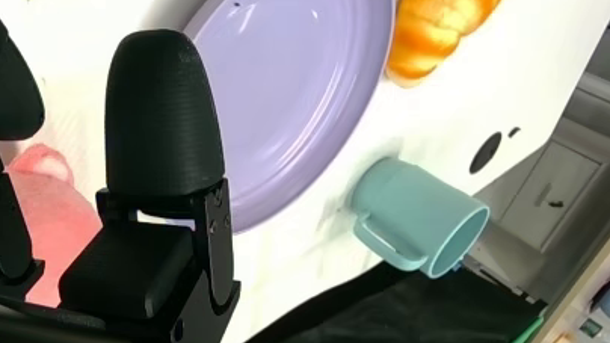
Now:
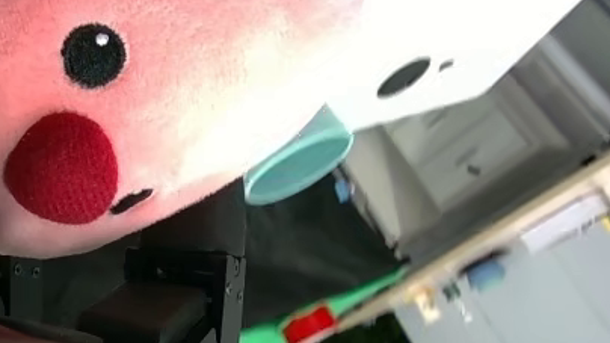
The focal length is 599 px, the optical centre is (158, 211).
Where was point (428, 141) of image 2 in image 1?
[498, 193]
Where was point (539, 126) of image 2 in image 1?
[600, 144]
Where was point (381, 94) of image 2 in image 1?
[472, 170]
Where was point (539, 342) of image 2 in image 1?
out of view
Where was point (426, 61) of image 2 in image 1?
[498, 134]
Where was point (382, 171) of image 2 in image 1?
hidden
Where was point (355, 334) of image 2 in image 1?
out of view
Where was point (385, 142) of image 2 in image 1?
hidden
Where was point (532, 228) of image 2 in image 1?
out of view
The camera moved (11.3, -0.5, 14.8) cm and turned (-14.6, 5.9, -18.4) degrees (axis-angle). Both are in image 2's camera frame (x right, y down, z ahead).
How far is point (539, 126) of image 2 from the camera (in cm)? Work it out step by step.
In image 1: (600, 144)
Lens distortion: too large to triangulate
Estimated depth ≈ 172.9 cm
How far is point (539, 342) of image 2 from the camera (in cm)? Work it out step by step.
In image 1: out of view, so can't triangulate
Estimated depth ≈ 202.4 cm
